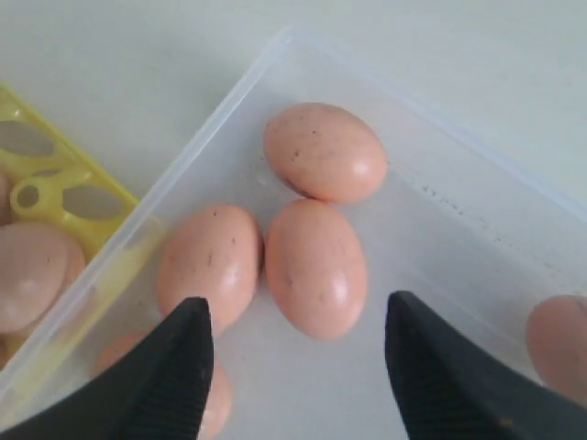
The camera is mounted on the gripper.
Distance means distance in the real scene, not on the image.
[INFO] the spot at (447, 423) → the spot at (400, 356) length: 2.7 centimeters
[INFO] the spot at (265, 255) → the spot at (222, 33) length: 13.5 centimeters
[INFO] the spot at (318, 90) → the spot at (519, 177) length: 11.4 centimeters
